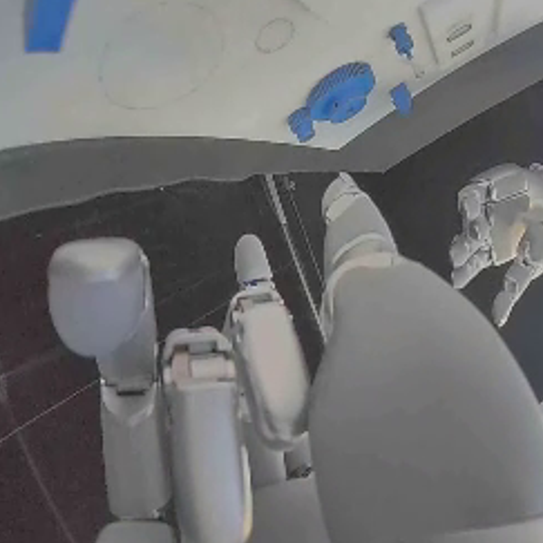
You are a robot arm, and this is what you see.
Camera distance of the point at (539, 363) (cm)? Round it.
About 94 cm
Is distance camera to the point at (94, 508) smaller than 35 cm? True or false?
False
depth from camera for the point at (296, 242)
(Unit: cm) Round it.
About 103 cm
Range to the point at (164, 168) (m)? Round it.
About 0.25 m
